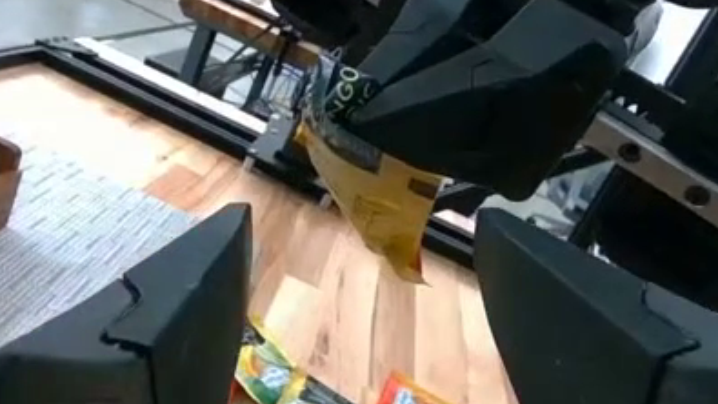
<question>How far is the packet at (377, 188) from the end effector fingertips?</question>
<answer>Around 3.1 centimeters</answer>
